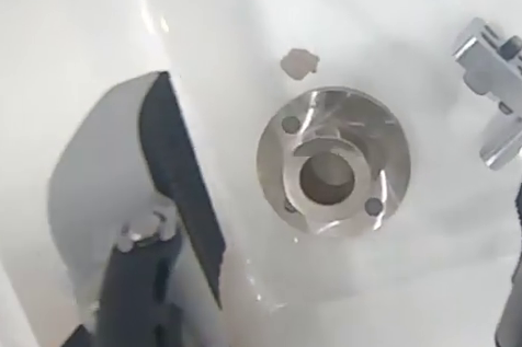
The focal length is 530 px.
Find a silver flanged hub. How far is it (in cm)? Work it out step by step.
Location: (335, 154)
Endpoints: (257, 162), (409, 162)
Span in pixels = 409 - 257 = 152 px
Physical span ≈ 5.6 cm
Distance from the camera = focal length · physical span / span in pixels = 530 · 5.6 / 152 = 19.5 cm
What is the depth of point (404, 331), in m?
0.212
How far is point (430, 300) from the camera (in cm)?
20.8
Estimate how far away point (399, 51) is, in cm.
19.1
